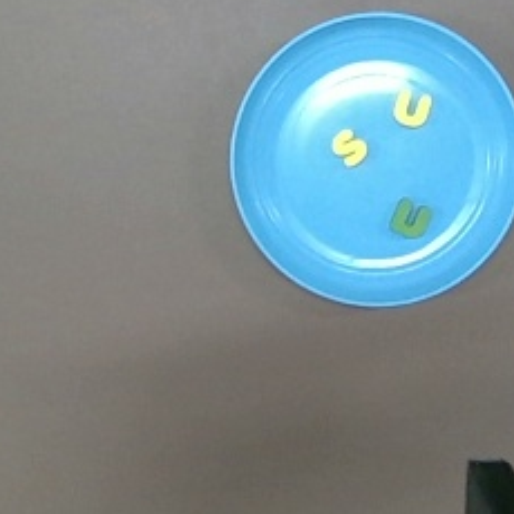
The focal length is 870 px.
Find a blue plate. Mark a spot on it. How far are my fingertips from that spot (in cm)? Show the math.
Where the fingertips would meet: at (214, 480), depth: about 16.4 cm
Blue plate: at (378, 137), depth: about 59.7 cm
Forward = object depth - fingertip depth = 59.7 - 16.4 = 43.3 cm
Right of the fingertips: about 8.6 cm
Down from the fingertips: about -7.3 cm
Straight-line distance = sqrt(forward^2 + right^2 + down^2) = sqrt(43.3^2 + 8.6^2 + (-7.3)^2) = 44.7 cm
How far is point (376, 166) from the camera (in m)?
0.60
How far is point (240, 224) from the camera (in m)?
0.61
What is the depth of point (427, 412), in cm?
61.0
